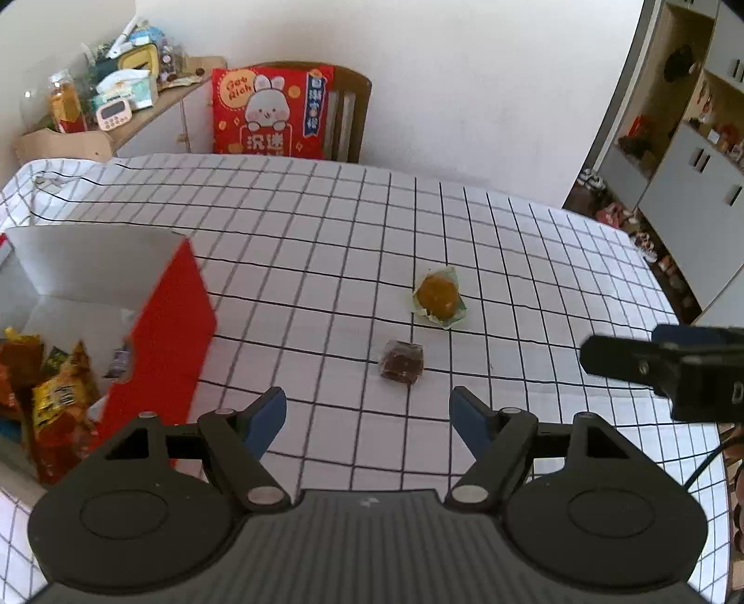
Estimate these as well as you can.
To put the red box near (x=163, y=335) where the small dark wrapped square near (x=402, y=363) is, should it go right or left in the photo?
right
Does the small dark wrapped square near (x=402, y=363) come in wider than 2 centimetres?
Yes.
